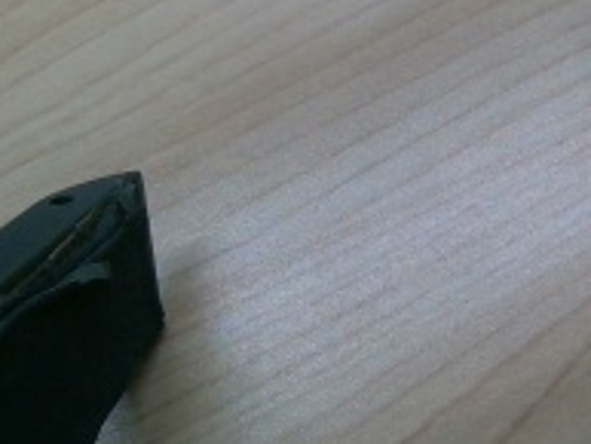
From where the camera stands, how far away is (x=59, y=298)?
70 mm

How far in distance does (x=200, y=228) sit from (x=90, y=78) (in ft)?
0.117

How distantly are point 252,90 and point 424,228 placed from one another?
38 millimetres

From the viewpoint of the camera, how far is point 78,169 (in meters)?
0.116

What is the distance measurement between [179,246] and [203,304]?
10 mm

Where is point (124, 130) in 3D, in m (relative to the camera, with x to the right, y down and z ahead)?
(-0.028, -0.016, 0.117)

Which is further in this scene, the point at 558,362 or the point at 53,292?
the point at 558,362

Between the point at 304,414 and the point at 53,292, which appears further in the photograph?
the point at 304,414

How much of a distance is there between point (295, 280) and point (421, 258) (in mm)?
19

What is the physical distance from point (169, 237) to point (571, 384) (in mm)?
64

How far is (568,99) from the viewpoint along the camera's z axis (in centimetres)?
10.5

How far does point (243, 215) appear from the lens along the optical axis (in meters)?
0.108

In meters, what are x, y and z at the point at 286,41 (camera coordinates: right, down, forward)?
(-0.001, -0.032, 0.118)

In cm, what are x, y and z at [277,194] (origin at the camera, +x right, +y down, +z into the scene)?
(-0.3, -0.4, 10.8)

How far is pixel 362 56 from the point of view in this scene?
4.52 inches

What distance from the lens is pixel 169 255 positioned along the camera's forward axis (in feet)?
0.353

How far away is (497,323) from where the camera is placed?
0.312 ft

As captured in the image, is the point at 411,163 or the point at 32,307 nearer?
the point at 32,307

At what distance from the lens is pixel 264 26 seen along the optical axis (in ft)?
0.394

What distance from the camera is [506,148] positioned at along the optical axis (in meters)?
0.104

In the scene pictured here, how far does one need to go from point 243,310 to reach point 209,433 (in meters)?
0.017
